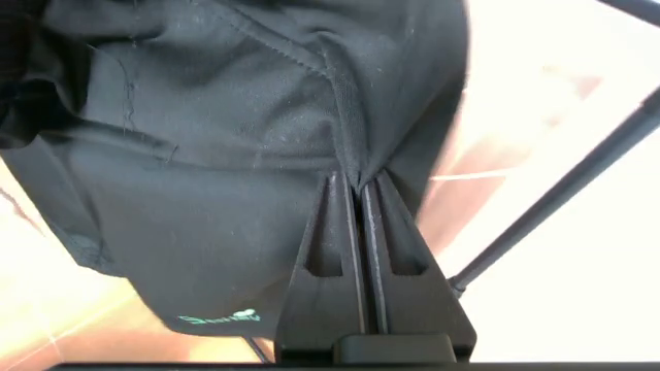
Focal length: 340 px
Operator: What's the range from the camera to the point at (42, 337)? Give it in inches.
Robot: ~40.7in
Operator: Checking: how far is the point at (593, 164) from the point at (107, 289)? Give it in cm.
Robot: ~137.4cm
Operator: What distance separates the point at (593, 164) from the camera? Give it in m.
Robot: ~0.297m
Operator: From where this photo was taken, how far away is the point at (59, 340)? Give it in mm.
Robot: ~1035mm
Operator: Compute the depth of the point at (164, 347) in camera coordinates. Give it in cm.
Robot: ~106.9cm
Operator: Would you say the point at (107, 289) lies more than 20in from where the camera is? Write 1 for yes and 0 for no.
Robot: 1
